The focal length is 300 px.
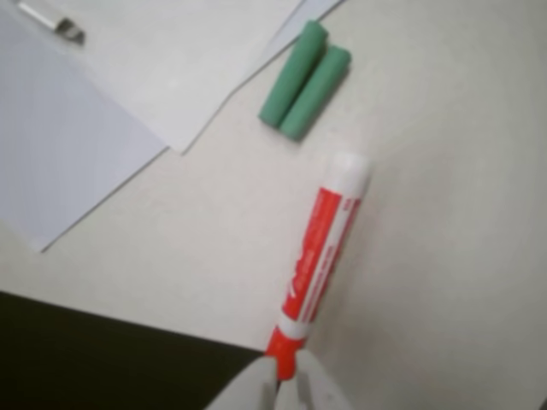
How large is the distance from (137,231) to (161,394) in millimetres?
98

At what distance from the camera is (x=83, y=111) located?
126 mm

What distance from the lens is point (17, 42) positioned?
0.117 meters

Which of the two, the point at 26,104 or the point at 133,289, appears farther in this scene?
the point at 133,289

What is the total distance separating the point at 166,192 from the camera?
137 millimetres

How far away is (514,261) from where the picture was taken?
147 millimetres

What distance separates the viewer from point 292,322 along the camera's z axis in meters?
0.138

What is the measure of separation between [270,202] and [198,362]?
0.098 meters

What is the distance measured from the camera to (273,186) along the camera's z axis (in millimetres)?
136

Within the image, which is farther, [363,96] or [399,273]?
[399,273]

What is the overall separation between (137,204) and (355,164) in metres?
0.100

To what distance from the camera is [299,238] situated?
14.3 centimetres

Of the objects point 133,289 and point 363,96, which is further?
point 133,289

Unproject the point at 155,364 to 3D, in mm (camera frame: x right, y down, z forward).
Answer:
(-63, 85, 163)

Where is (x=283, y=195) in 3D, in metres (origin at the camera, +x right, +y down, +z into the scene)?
(0.005, -0.006, 0.137)

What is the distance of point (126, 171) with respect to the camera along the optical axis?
133 mm

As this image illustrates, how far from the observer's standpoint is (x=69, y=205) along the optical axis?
0.452ft

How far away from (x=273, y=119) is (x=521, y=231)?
0.131 m

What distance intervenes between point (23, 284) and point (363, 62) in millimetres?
193

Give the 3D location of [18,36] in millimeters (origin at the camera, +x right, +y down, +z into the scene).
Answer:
(-103, -70, 117)

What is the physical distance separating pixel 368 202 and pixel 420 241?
3.3 cm
